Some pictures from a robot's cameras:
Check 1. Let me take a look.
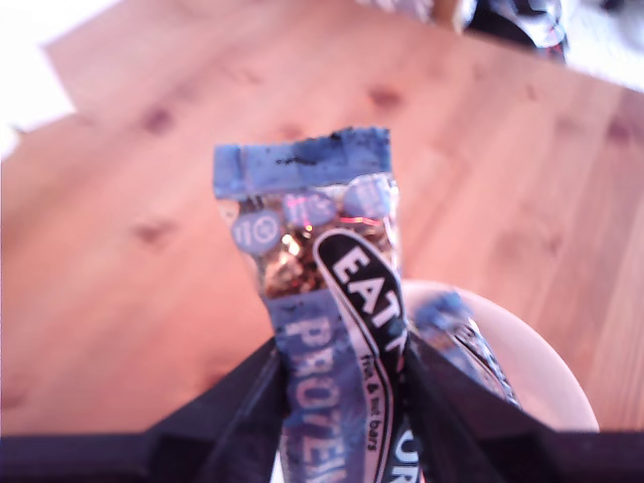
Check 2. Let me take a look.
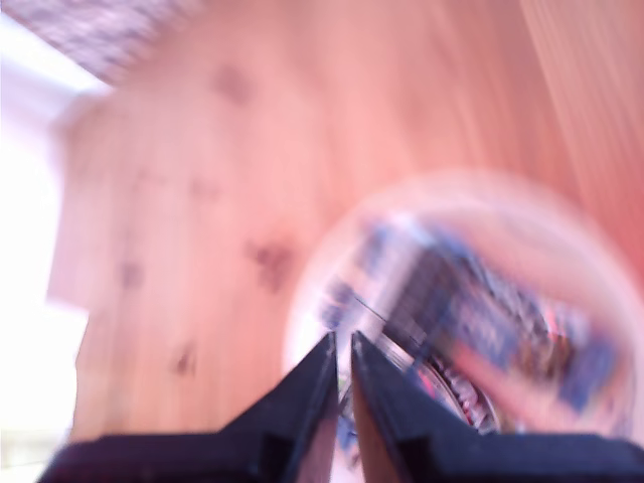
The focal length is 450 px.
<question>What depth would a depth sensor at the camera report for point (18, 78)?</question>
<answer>66.0 centimeters</answer>
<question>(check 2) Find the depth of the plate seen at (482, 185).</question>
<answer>30.7 centimeters</answer>
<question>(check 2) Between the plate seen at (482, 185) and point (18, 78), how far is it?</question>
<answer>68.7 centimeters</answer>
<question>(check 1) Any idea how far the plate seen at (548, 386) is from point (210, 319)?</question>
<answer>20.9 centimeters</answer>
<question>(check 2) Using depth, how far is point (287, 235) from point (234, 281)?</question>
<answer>7.0 centimeters</answer>
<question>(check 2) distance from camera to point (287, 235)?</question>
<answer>40.3 centimeters</answer>
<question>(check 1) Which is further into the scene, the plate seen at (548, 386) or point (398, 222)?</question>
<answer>point (398, 222)</answer>
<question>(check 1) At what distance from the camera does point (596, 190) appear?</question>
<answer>36.9 centimeters</answer>
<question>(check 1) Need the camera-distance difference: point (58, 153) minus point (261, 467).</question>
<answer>28.7 centimeters</answer>
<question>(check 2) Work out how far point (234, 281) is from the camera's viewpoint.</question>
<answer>42.7 centimeters</answer>
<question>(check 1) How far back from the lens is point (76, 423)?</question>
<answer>26.8 centimeters</answer>
